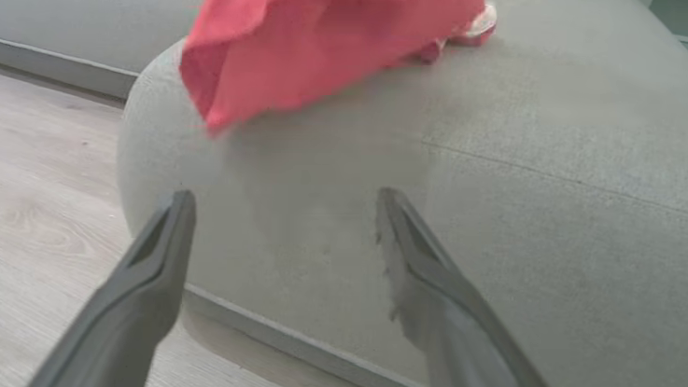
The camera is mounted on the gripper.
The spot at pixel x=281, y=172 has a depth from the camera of 38.1 cm.
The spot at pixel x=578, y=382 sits 37.0 cm from the camera.
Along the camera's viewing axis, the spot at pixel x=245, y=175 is 39.4 cm out.
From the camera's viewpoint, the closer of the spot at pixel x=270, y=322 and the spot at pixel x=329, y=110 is the spot at pixel x=329, y=110.
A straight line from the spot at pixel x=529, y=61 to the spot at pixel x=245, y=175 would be 26.5 cm long.
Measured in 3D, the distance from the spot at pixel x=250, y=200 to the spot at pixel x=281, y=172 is 4.5 cm.
